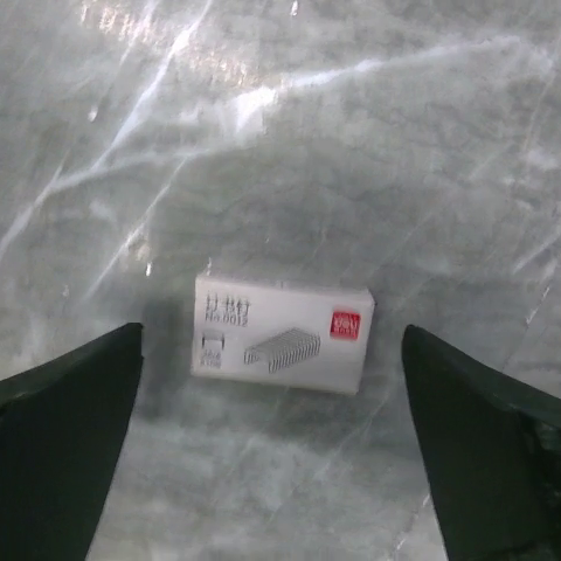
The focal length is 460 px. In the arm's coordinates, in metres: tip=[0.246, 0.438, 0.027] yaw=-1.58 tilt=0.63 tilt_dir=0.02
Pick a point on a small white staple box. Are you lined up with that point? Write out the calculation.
Small white staple box: pixel (261, 332)
Where the gripper would land if it went straight down: (270, 335)
Gap right in the image: about -0.003 m
Gap up in the image: about 0.005 m
Image right, in the arm's axes = (cos(yaw), sin(yaw)) = (cos(-1.58), sin(-1.58)) = (-0.009, -1.000)
Image up, in the arm's axes = (-sin(yaw), cos(yaw)) = (1.000, -0.009)
Move = gap right * image right + gap up * image up = -0.003 * (-0.009, -1.000) + 0.005 * (1.000, -0.009) = (0.005, 0.003) m
New position = tip + move = (0.246, 0.438) + (0.005, 0.003) = (0.251, 0.441) m
Distance to move = sqrt(0.005^2 + 0.003^2) = 0.006 m
Lined up (within 0.02 m)? 0.006 < 0.02, so yes
